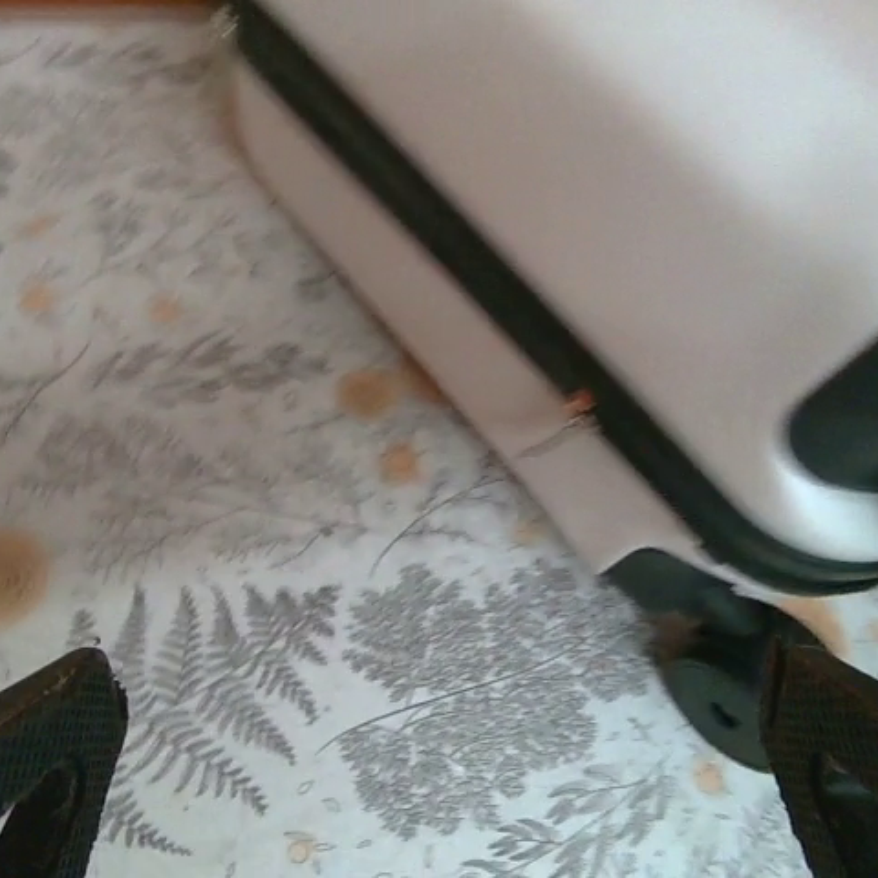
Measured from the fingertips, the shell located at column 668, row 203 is fourteen centimetres away.
